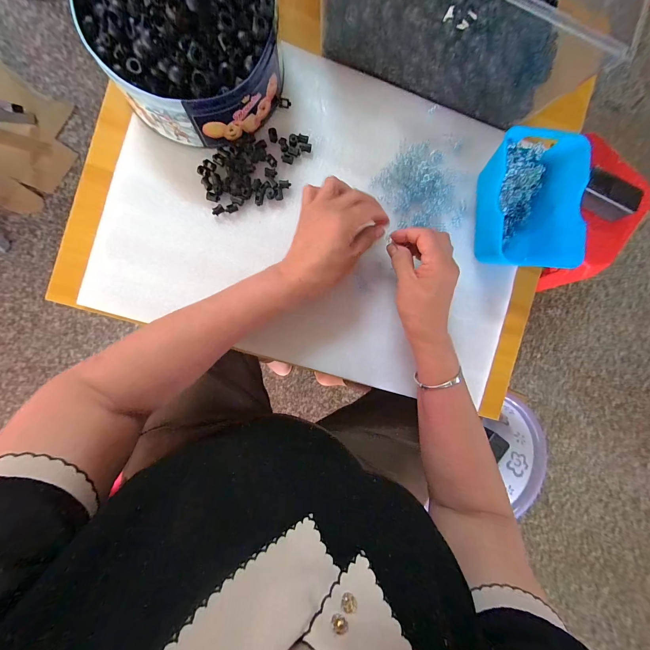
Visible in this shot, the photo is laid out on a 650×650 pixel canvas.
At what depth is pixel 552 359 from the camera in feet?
3.068

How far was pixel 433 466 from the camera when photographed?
1.111 ft

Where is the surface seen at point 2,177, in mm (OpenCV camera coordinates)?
(-892, -408, 804)

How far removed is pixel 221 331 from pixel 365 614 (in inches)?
9.42

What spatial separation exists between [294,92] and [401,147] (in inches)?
5.84

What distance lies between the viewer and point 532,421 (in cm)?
60.8

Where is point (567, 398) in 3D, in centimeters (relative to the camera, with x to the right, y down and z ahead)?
(78.8, 23.7, 94.3)

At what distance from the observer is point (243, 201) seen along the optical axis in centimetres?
35.0

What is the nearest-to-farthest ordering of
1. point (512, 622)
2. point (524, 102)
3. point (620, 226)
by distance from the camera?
point (512, 622) < point (524, 102) < point (620, 226)

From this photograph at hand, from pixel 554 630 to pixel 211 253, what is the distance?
45.3 cm

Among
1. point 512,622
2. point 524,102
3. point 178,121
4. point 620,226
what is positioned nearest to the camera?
point 512,622

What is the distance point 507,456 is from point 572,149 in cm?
64.1

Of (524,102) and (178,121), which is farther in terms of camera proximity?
(524,102)

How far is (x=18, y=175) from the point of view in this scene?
80.7 centimetres

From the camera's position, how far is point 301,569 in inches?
7.03

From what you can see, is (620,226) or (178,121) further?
(620,226)

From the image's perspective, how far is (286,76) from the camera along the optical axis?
355mm

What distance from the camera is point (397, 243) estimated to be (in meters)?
0.330

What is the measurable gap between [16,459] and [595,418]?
1329 millimetres

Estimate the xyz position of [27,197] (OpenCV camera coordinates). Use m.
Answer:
(-0.832, -0.357, 0.813)

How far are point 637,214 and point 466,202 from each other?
0.486m

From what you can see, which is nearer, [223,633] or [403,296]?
[223,633]

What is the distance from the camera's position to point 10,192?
0.806 metres
